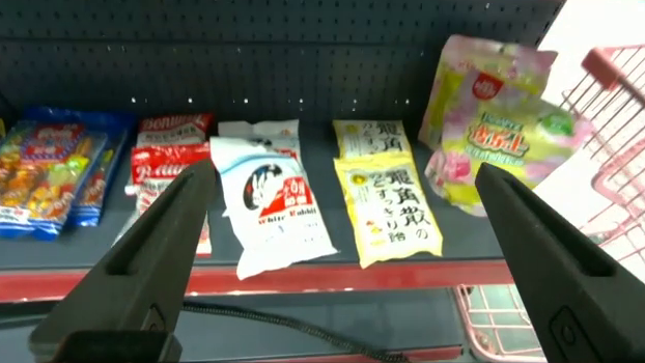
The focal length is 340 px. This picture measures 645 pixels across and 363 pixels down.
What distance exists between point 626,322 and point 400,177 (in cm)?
47.7

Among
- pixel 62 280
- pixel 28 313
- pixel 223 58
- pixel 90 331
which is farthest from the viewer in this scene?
pixel 28 313

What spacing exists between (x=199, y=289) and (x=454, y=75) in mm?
478

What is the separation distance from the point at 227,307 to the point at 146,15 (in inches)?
23.32

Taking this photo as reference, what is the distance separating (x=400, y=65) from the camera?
1.852ft

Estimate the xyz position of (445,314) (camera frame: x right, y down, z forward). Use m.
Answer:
(0.283, 0.310, 0.793)

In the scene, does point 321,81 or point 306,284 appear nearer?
point 306,284

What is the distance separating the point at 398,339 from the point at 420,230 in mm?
389

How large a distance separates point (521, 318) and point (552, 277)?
905 millimetres

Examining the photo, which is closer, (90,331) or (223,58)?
(90,331)

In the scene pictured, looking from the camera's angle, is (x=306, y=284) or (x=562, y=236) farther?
(x=306, y=284)

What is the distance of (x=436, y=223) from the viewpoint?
0.51 m

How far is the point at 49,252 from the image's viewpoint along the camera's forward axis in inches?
17.23

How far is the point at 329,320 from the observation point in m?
0.77

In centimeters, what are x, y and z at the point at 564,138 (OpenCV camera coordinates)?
(29.9, -5.3, 42.6)

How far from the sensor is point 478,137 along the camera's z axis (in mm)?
472

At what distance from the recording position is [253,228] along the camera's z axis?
1.476 feet

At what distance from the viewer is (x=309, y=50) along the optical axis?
0.53m

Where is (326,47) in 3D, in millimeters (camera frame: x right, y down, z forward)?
(4, -206, 531)

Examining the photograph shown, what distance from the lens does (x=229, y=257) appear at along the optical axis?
0.45m

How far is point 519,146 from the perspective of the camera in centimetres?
45.3

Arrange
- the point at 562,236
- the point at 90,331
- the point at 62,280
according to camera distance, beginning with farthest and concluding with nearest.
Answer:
the point at 62,280, the point at 562,236, the point at 90,331

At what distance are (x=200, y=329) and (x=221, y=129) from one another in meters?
0.46
